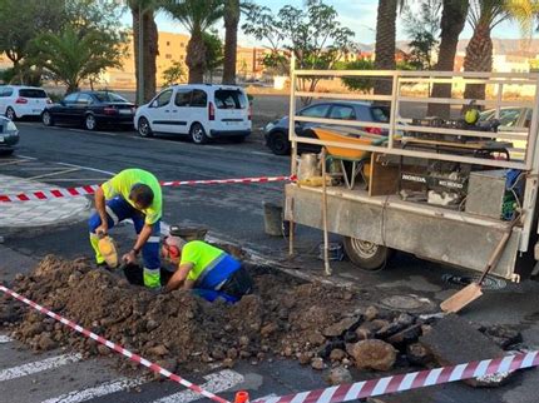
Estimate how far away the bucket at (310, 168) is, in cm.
803.1
